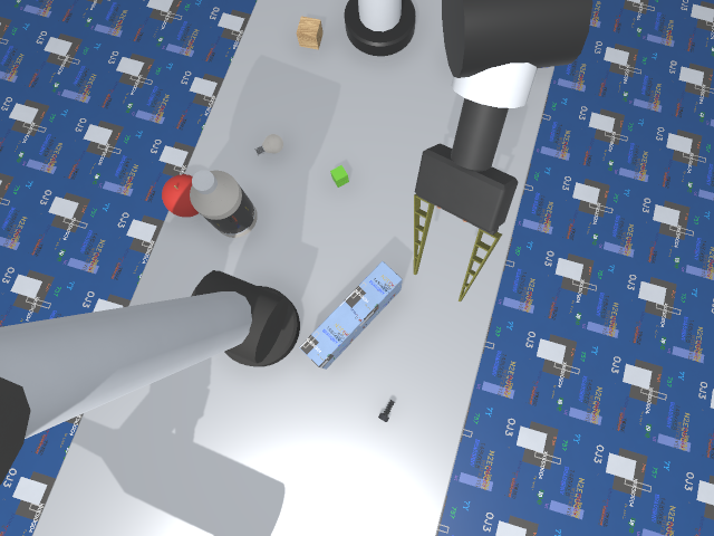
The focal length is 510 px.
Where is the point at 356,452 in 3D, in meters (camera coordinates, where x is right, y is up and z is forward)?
(0.000, -0.272, 0.758)

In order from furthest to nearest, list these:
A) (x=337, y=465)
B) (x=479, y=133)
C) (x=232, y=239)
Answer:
(x=232, y=239), (x=337, y=465), (x=479, y=133)

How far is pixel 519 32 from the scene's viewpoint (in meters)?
0.40

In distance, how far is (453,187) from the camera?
52.8cm

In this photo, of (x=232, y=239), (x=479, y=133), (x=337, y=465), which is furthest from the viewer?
(x=232, y=239)

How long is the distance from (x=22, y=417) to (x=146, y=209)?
134.8 centimetres

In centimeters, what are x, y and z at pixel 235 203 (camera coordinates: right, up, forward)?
(-17.1, 9.2, 74.8)

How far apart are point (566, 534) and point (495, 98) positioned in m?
1.23

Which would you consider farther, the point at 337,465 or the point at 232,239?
the point at 232,239

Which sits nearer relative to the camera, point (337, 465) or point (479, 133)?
point (479, 133)

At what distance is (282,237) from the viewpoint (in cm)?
84.2

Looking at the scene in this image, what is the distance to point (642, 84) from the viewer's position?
1.53 metres

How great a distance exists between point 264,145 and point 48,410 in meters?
0.61

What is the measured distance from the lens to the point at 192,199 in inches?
29.32

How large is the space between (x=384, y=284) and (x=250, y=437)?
11.96 inches

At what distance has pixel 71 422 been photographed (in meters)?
1.40

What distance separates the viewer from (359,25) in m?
0.88

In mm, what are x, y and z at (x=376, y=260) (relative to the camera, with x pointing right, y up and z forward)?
(32, 12, 823)

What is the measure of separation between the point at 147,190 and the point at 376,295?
3.503 ft

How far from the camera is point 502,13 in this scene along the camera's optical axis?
39.2 cm

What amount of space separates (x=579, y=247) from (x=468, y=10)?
118.0 cm

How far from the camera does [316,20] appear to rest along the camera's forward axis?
0.89m
